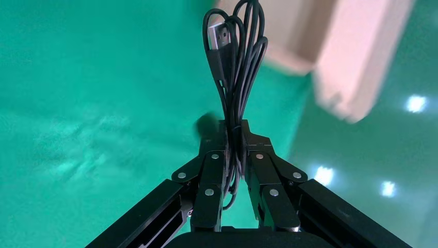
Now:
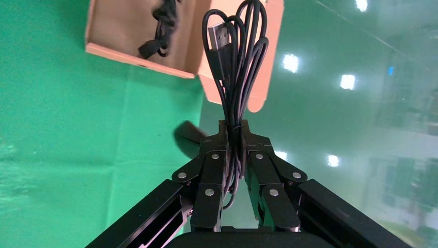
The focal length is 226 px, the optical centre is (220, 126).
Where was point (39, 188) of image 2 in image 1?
[137, 163]
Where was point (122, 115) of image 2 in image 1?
hidden
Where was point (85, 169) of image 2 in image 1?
[181, 152]
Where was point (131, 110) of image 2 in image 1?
hidden
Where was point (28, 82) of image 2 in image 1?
[148, 53]
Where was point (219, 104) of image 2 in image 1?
[322, 105]
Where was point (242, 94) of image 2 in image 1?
on the gripper
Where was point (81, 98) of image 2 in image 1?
[191, 77]
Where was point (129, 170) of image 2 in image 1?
hidden
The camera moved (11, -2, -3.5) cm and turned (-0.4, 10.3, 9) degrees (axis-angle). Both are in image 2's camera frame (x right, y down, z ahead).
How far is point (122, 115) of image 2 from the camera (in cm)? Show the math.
Match in image 1: hidden, so can't triangulate
Estimated depth ≈ 40.2 cm
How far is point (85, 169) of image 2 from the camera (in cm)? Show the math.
Match in image 1: (181, 152)
Lens distortion: small
With the camera's turn undone = (181, 152) rotated by (0.4, -10.3, -9) degrees = (142, 161)
Parallax in x = 142 - 85 = 57 px
Pixels from centre = 142 - 220 = -78 px
Depth = (focal length · move right - pixels from centre · move ahead) / parallax = (226 · 11 - (-78) · (-3.5)) / 57 = (2486 - 273) / 57 = 2213 / 57 = 38.8 cm
